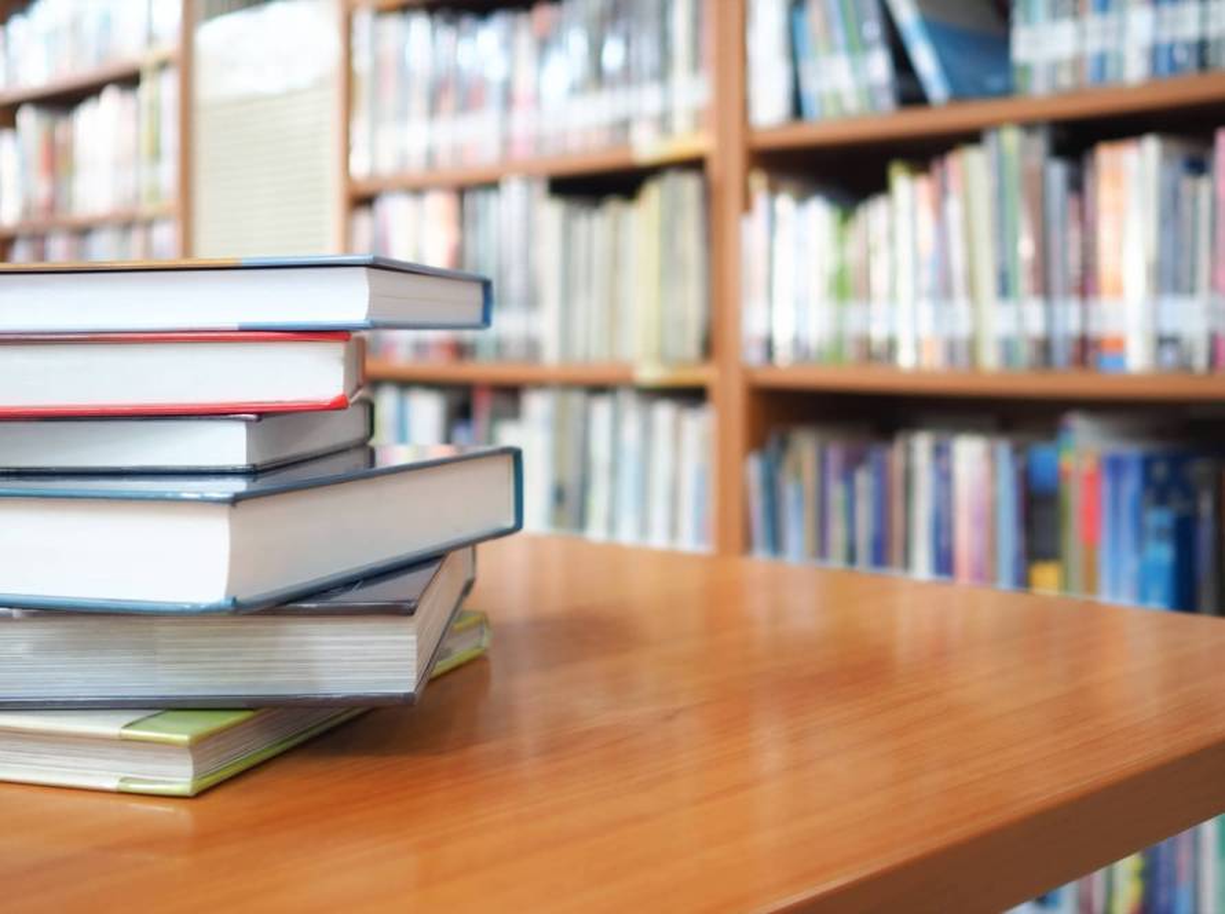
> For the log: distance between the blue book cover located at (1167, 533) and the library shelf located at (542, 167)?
4.4 feet
